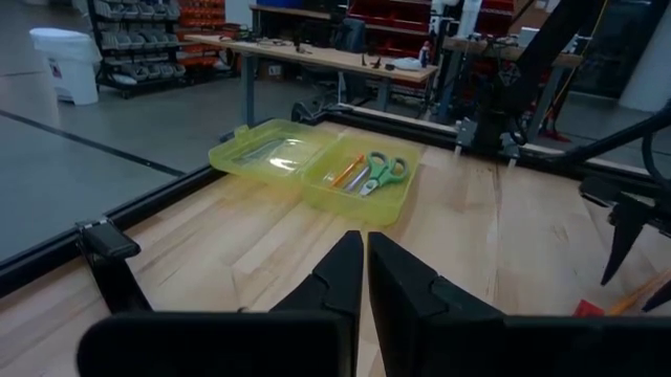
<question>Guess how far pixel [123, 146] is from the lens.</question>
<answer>2461mm</answer>
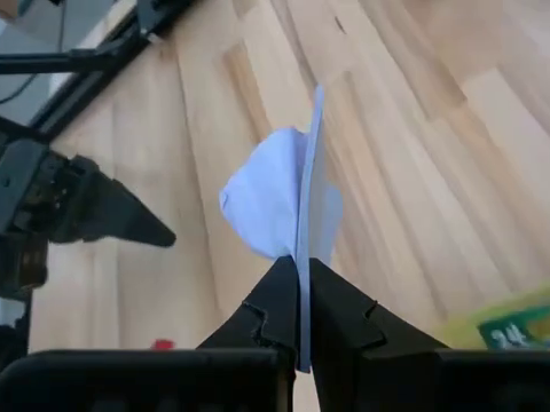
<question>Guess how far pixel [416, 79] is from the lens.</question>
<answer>266mm</answer>
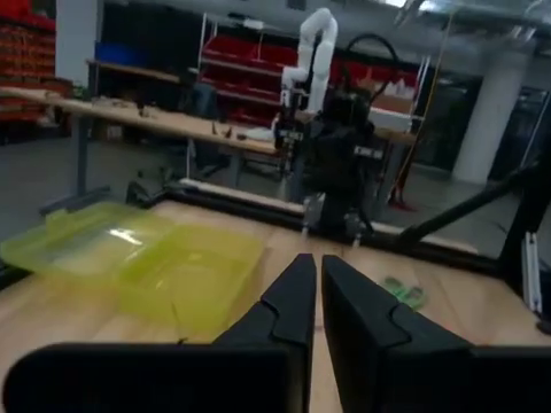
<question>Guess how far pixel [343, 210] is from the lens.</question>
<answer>758mm</answer>
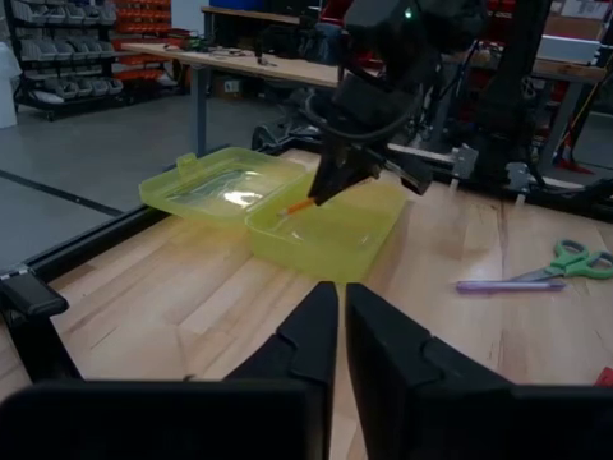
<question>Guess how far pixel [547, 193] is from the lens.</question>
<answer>659mm</answer>
